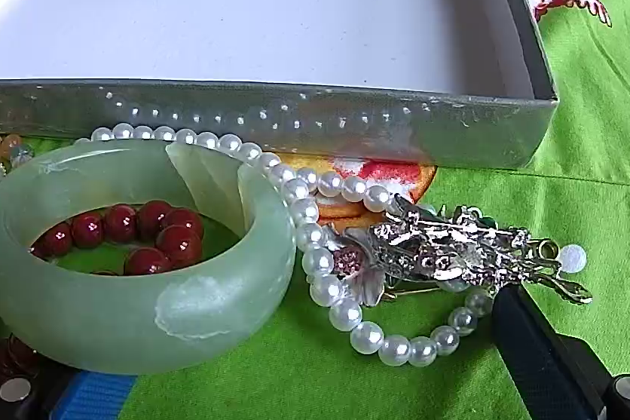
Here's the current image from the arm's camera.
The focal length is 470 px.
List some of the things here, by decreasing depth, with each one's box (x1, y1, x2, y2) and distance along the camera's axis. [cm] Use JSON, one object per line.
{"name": "white pearl necklace", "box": [76, 123, 494, 368], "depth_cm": 12.4}
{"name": "red bead bracelet", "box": [32, 200, 203, 275], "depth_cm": 11.8}
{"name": "silver hair clip", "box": [335, 195, 592, 305], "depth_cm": 11.5}

